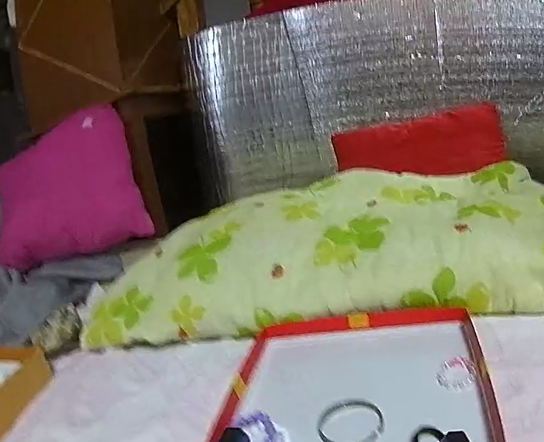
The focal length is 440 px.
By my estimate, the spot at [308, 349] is 53.2 centimeters from the camera.
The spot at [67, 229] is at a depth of 90.1 centimeters.
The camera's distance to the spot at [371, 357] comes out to 48.4 centimeters.
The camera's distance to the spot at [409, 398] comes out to 39.8 centimeters.
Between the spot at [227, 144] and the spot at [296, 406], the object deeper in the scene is the spot at [227, 144].
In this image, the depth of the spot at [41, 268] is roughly 88.5 centimeters.
